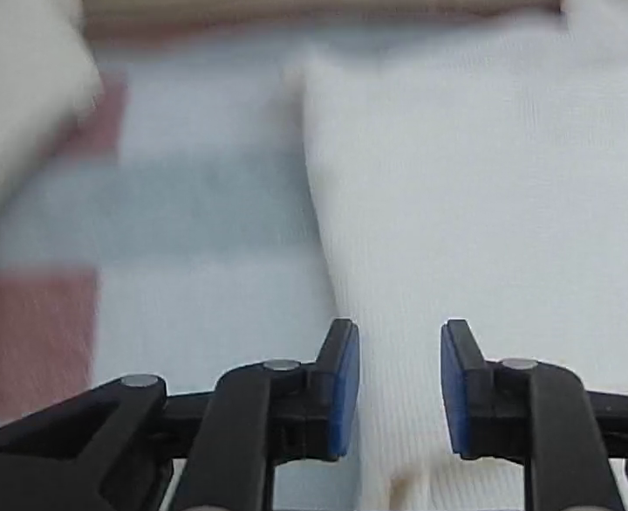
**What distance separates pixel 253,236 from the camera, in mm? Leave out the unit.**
269

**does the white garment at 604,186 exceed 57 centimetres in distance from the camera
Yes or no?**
No.

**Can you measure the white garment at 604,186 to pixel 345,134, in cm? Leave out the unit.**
11.5

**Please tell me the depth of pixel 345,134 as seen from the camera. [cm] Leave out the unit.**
27.9

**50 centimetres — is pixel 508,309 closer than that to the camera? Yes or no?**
Yes.

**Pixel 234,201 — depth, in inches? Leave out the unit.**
11.1

